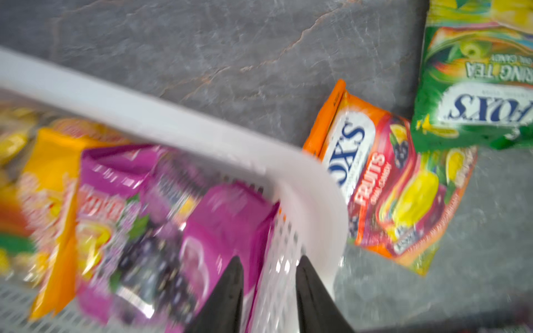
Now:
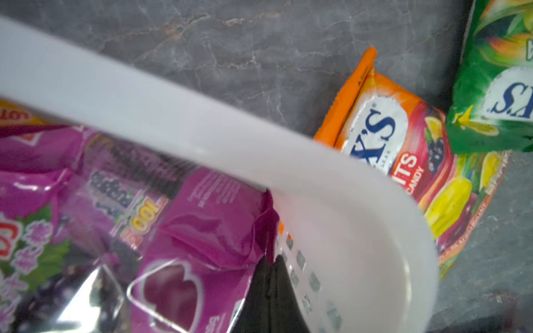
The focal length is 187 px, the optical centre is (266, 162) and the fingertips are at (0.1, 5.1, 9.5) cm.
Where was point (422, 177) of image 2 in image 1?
[391, 171]
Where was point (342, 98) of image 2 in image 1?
[322, 115]
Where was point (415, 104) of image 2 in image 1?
[381, 116]
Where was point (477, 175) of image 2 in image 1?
[442, 169]
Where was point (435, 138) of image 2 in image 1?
[399, 140]
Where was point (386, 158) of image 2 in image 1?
[359, 157]
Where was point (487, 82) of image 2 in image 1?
[438, 95]
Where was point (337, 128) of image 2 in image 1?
[322, 137]
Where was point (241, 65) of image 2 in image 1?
[251, 97]
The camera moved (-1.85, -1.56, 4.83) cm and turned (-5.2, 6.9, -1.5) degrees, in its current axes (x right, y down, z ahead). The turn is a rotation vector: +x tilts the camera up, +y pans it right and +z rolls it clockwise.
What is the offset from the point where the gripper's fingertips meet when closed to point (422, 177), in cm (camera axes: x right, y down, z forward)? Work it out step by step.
In image 1: (391, 171)
Lens distortion: small
Without the rotation = (391, 171) rotated by (5.2, -6.9, 1.5) degrees = (361, 157)
Shift in x = 361 - 422 = -61 px
Pixels from centre = 361 - 266 = 95 px
Depth = (focal length * move right - pixels from centre * move ahead) / shift = (187 * (-1.85) - 95 * 4.83) / (-61) = (-345.95 - 458.85) / (-61) = -804.8 / (-61) = 13.2 cm
Right of the camera = (x - centre x) * depth / focal length = (422 - 266) * 13.2 / 187 = 11.0 cm
Down from the camera = (y - centre y) * depth / focal length = (177 - 162) * 13.2 / 187 = 1.1 cm
From the fingertips = (right, down, depth) - fingertips = (11.0, 1.1, 13.2) - (0.1, 5.1, 9.5) = (10.9, -4.0, 3.7) cm
Between the fingers? no
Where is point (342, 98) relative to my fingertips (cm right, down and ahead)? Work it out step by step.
In image 1: (322, 115)
Lens distortion: small
Without the rotation = (322, 115) rotated by (5.2, -6.9, 1.5) degrees = (301, 99)
Shift in x = 301 - 342 = -41 px
Pixels from centre = 301 - 266 = 35 px
Depth = (focal length * move right - pixels from centre * move ahead) / shift = (187 * (-1.85) - 35 * 4.83) / (-41) = (-345.95 - 169.05) / (-41) = -515 / (-41) = 12.6 cm
Right of the camera ~ 5.1 cm
Down from the camera ~ -4.0 cm
From the fingertips = (right, down, depth) - fingertips = (5.1, -4.0, 12.6) - (0.1, 5.1, 9.5) = (5.0, -9.1, 3.1) cm
Between the fingers? no
